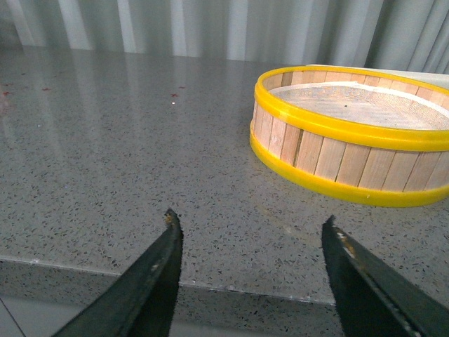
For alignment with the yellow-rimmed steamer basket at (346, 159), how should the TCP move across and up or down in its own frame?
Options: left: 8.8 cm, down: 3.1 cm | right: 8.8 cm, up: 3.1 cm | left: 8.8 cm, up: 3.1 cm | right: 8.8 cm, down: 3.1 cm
right: 8.8 cm, down: 3.1 cm
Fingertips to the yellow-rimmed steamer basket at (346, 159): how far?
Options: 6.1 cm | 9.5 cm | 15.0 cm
15.0 cm
